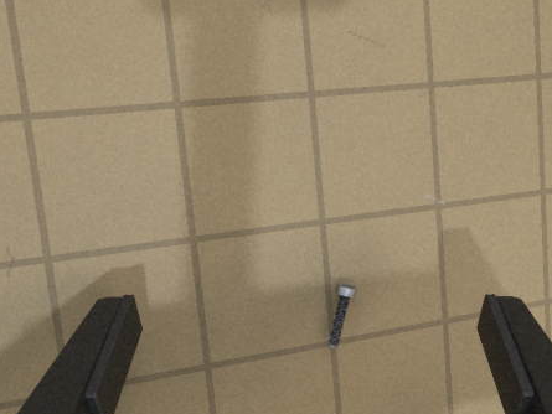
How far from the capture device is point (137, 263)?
0.437 feet

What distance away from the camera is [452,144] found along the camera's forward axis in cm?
14.2

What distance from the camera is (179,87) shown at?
5.05 inches

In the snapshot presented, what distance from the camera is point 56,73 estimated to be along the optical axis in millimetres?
123

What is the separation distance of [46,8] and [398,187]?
9.7 centimetres

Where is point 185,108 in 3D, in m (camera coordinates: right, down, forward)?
(-0.022, -0.024, 0.129)

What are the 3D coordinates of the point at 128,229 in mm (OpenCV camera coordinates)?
(-36, 5, 131)

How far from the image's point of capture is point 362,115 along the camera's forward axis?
0.14m

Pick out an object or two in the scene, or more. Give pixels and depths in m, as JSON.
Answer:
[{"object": "bolt", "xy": [340, 311], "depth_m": 0.140}]

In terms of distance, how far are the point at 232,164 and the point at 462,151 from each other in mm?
64

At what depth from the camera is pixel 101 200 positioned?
0.13 m

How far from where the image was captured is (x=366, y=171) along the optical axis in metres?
0.14

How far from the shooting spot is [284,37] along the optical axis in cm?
13.0

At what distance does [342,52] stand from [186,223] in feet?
0.19

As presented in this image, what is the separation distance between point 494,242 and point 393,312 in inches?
1.41
